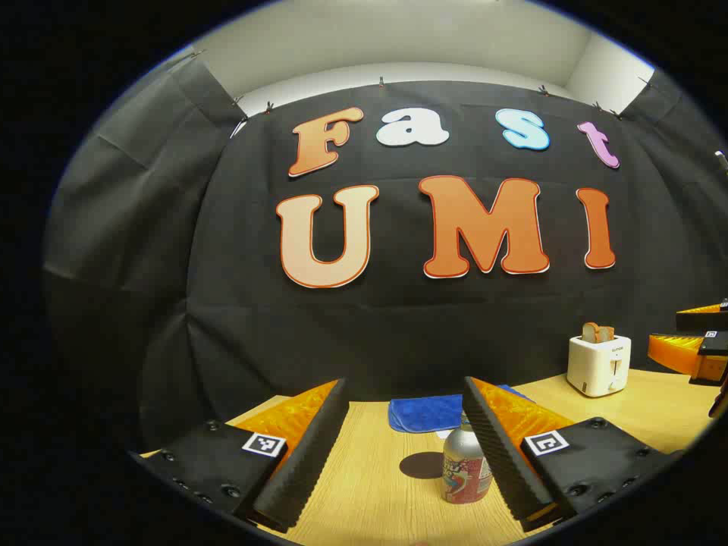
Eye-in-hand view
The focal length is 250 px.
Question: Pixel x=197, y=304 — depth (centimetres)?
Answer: 58.0

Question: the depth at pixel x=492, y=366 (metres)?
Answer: 0.469

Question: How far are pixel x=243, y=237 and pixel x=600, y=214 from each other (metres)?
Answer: 1.015

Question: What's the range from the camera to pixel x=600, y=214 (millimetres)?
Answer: 433

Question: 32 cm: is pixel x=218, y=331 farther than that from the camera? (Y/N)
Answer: Y.

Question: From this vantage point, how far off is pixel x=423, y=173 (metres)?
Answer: 0.522

